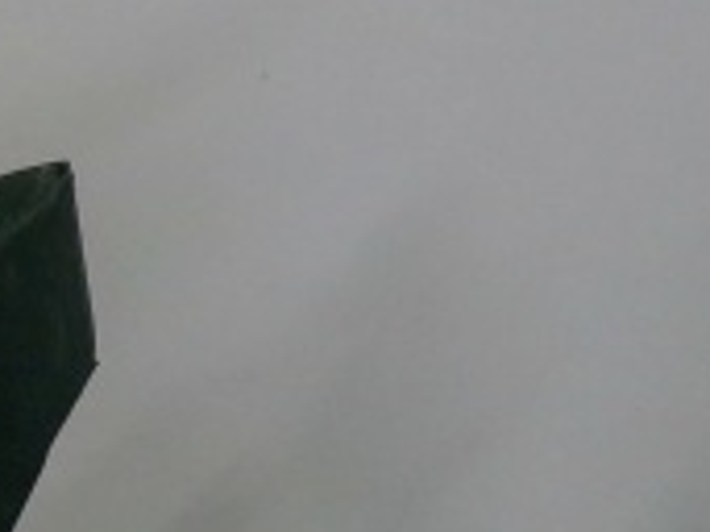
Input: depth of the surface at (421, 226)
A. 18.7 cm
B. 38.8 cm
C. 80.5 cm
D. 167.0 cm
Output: A. 18.7 cm
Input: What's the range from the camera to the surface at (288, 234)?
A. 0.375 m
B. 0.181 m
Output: B. 0.181 m
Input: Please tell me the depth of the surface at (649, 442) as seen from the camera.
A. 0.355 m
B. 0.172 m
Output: B. 0.172 m
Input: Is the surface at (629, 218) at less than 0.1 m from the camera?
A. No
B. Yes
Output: A. No
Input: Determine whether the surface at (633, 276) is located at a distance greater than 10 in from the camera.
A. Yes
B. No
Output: B. No
